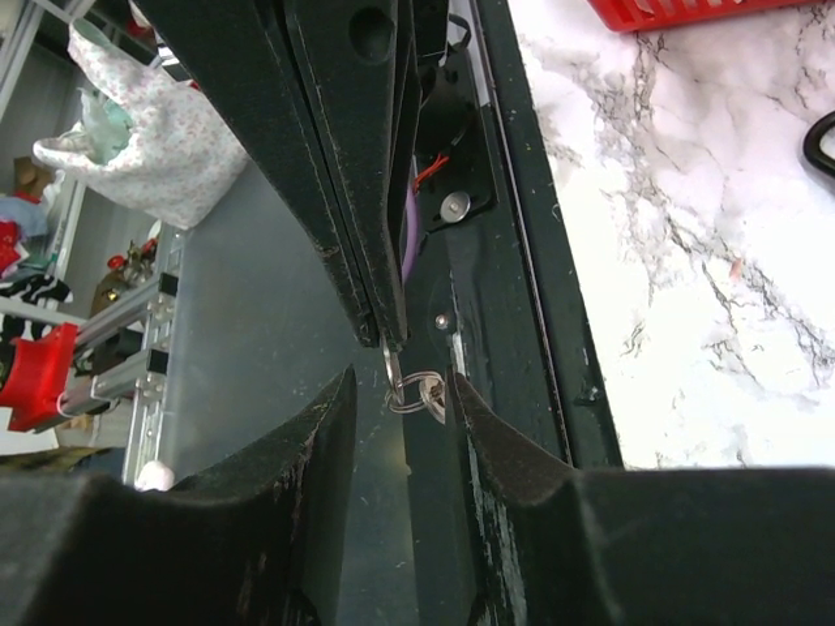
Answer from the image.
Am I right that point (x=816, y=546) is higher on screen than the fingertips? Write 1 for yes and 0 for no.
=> 0.
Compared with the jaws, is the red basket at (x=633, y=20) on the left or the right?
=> I'm going with right.
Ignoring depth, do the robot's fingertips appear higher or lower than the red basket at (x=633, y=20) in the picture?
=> The robot's fingertips are lower in the picture.
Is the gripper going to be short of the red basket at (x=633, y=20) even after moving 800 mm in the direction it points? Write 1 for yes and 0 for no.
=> 0
